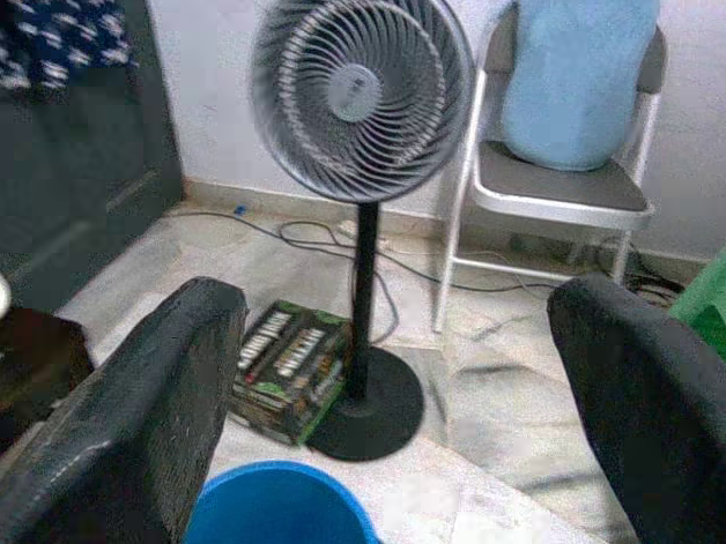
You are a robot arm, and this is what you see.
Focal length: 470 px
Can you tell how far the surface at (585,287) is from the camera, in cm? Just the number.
9.2
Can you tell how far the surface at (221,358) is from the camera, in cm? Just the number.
8.7
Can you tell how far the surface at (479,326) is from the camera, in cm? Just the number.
116.8
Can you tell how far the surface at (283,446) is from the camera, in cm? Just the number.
90.6
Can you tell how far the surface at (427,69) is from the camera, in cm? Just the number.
50.7
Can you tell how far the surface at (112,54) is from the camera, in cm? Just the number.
107.2
